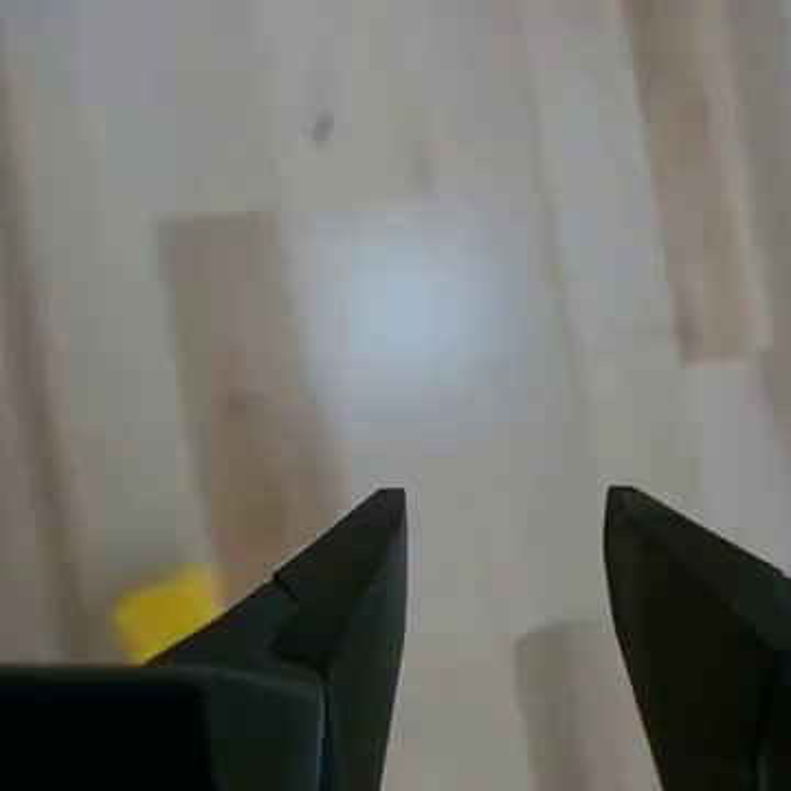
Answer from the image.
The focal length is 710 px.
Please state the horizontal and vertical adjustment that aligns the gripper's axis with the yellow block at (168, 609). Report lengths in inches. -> 3.2 left, then 2.5 down
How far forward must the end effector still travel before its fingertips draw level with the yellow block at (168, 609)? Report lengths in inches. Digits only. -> 2.4
